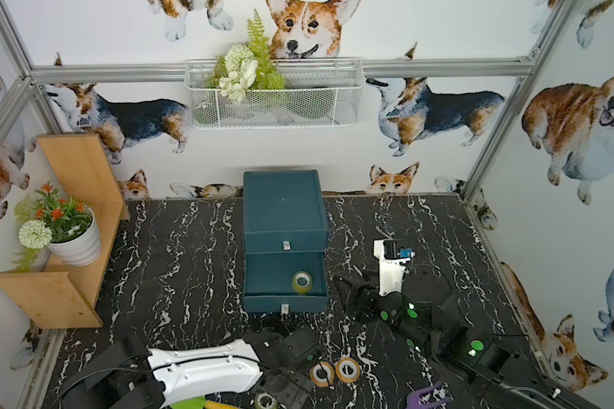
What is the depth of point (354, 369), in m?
0.90
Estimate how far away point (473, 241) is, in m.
1.13
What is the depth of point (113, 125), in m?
1.07
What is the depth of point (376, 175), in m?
1.23
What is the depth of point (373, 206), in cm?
123.0
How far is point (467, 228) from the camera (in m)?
1.17
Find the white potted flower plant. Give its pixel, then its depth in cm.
(48, 222), 88.9 cm
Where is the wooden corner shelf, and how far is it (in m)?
(63, 295), 0.839 m
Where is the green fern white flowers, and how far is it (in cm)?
(242, 68), 80.4 cm
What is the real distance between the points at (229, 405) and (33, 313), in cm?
49.1
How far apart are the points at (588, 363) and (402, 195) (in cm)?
62.0
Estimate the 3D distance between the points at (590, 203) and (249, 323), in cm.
78.2
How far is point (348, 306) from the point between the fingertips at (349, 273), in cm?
9.2
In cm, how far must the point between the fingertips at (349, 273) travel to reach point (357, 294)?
9.6
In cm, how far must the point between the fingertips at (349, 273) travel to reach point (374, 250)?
9.8
